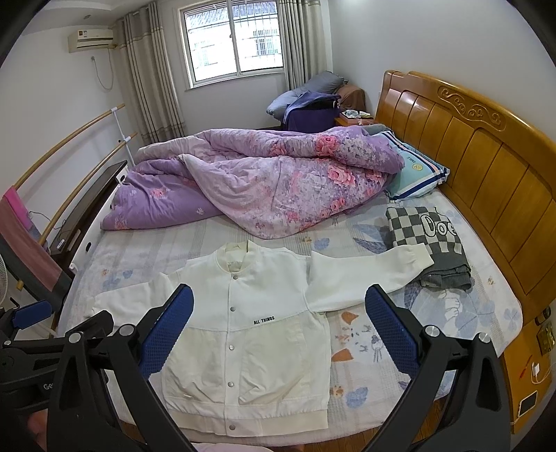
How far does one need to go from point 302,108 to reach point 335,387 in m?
2.227

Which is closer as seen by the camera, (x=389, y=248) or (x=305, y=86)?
(x=389, y=248)

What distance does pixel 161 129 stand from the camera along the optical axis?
2685mm

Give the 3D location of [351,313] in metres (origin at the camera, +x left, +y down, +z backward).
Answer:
(-0.226, 0.264, -0.600)

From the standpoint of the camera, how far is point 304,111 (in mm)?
1937

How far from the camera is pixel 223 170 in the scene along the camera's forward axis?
3.216 feet

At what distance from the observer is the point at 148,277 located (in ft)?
2.474

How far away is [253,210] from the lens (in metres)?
0.911

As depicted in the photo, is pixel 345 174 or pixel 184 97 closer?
pixel 345 174

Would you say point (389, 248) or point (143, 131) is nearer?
point (389, 248)

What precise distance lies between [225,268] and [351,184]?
0.608m

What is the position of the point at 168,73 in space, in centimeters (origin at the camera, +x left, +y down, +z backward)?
(150.1, -210.5, -208.3)

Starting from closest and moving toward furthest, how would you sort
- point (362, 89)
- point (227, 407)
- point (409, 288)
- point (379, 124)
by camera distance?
point (227, 407) < point (409, 288) < point (379, 124) < point (362, 89)

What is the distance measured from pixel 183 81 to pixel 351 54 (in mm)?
2271

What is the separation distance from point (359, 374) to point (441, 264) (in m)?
0.475

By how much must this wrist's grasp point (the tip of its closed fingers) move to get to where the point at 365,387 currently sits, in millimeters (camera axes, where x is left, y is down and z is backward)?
(-237, 399, -303)

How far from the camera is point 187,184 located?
105.2cm

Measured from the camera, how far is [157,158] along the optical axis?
128.4 cm

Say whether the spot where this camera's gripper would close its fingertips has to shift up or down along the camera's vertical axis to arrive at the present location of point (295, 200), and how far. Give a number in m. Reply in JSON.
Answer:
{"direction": "up", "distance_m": 0.150}

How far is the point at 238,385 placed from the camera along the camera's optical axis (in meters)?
0.464

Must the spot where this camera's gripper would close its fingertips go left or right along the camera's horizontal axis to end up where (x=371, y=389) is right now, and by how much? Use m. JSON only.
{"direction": "right", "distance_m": 0.255}

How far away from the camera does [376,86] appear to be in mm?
1589

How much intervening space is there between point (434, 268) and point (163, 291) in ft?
3.210

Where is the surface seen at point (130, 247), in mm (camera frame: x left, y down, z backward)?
(728, 97, -875)

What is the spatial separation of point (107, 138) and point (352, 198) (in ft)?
9.676

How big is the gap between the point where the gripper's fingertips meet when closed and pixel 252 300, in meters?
0.570

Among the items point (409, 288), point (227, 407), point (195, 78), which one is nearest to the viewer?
point (227, 407)
